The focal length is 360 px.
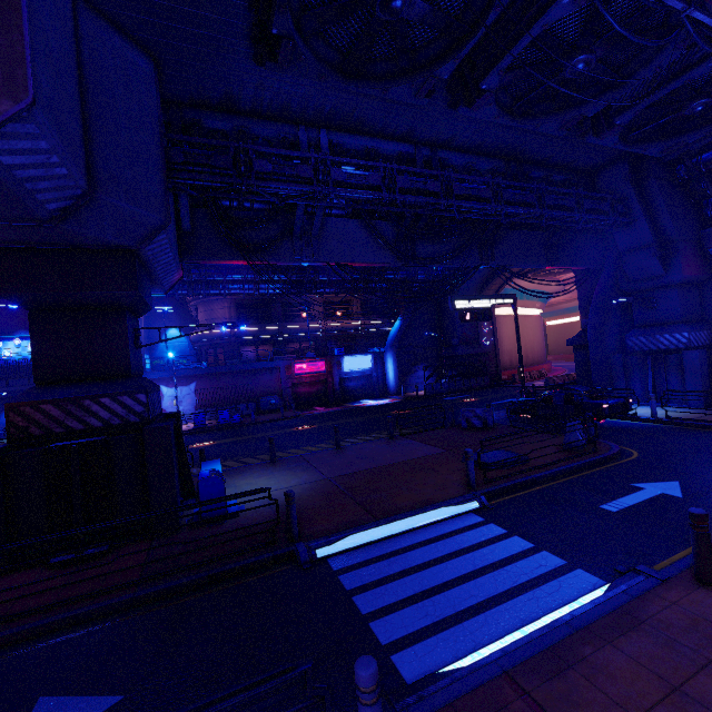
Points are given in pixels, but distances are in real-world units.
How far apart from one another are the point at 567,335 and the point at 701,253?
192 feet

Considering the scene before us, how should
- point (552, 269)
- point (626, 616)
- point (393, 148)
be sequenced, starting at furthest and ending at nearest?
point (552, 269) > point (393, 148) > point (626, 616)

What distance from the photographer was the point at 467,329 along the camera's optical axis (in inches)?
1483

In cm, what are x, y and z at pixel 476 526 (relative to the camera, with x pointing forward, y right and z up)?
(812, 275, -389)

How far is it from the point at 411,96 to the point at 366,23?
233 cm

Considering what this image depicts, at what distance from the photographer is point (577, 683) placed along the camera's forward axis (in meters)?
3.97

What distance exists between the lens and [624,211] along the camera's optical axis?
18.3 meters

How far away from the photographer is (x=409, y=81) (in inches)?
395

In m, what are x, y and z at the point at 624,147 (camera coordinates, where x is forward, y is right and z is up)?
(14.61, 11.03, 8.56)

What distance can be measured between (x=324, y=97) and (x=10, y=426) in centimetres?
1296

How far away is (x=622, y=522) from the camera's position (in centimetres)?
768

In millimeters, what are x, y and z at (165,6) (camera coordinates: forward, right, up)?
(8477, -4543, 8331)

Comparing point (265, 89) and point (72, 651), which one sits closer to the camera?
point (72, 651)

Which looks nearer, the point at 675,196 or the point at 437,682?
the point at 437,682

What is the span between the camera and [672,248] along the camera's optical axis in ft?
59.1

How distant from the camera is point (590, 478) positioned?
1023 cm

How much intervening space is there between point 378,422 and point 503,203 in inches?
559

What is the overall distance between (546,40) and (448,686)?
13.7 m

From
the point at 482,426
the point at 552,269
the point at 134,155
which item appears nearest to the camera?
the point at 134,155

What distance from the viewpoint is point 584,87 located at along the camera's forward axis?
1179 centimetres

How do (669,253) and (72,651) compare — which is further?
(669,253)

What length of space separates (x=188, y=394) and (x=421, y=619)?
30517mm

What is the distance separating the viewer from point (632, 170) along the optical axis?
17688mm
